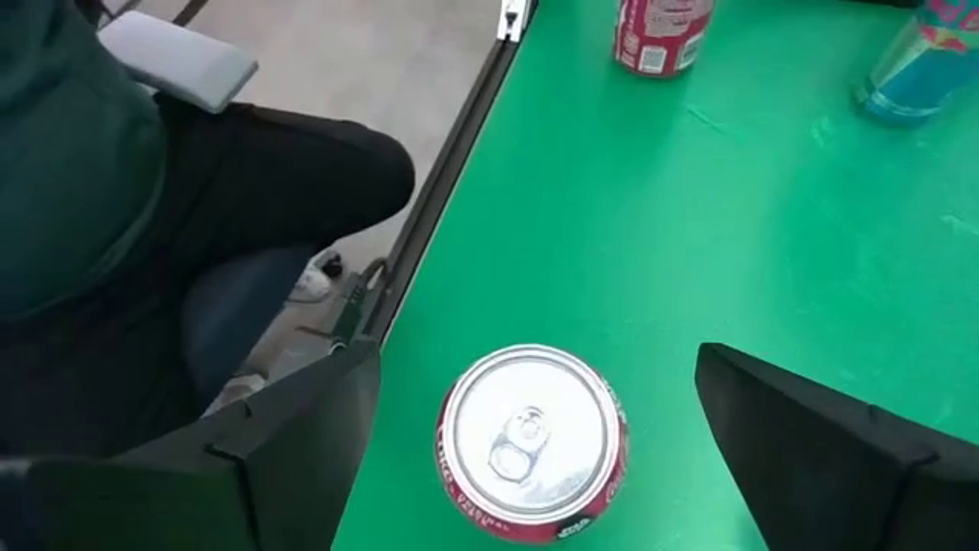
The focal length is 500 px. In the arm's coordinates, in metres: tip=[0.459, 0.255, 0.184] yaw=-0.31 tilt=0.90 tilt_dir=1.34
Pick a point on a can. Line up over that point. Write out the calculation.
Can: pixel (531, 433)
Spot straight below the gripper: (548, 417)
Offset right in the image ~ -0.005 m
Offset up in the image ~ -0.004 m
Image right, in the arm's axes = (cos(yaw), sin(yaw)) = (cos(-0.31), sin(-0.31)) = (0.952, -0.305)
Image up, in the arm's axes = (-sin(yaw), cos(yaw)) = (0.305, 0.952)
Move = offset right * image right + offset up * image up = -0.005 * (0.952, -0.305) + (-0.004) * (0.305, 0.952) = (-0.006, -0.002) m
Target = tip + move = (0.459, 0.255) + (-0.006, -0.002) = (0.453, 0.253) m
Distance to move = sqrt((-0.006)**2 + (-0.002)**2) = 0.006 m
Lined up to begin with (within 0.02 m)? 0.006 < 0.02, so yes
